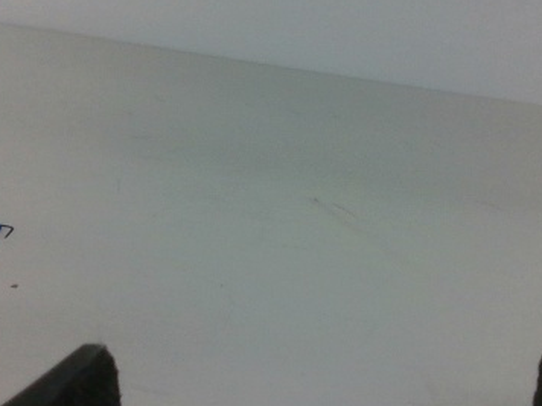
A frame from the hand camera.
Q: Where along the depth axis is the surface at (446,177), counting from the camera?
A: 48 cm
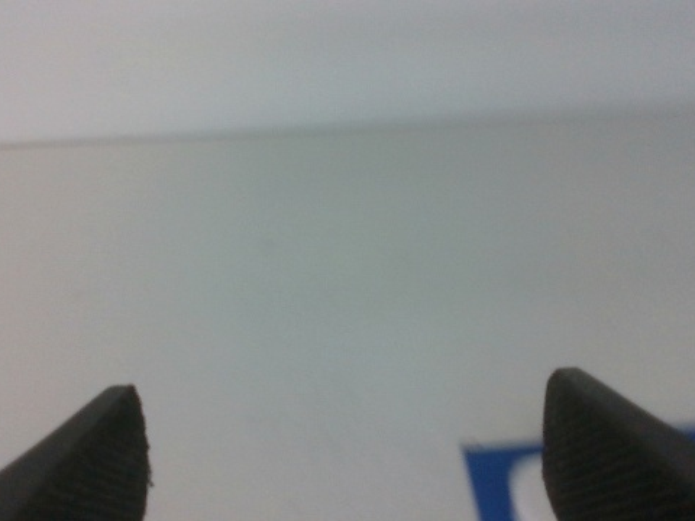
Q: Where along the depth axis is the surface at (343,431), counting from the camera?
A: 45 cm
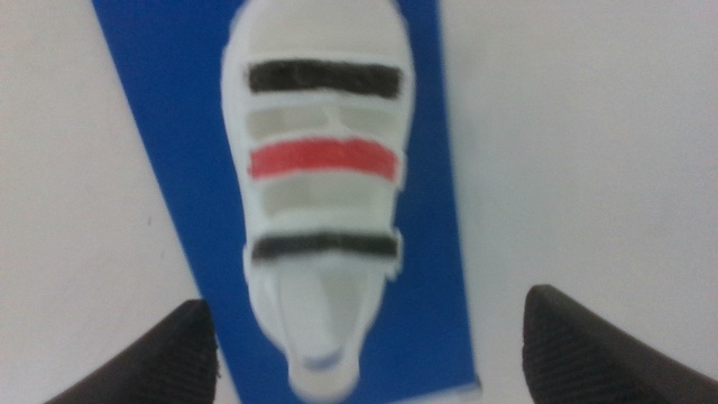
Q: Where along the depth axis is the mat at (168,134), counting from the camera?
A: 16 cm
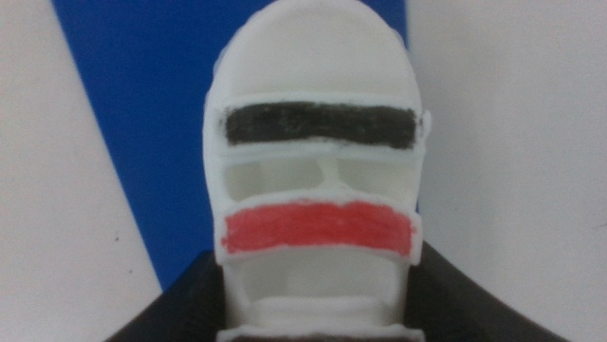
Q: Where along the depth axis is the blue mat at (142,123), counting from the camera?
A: 13 cm
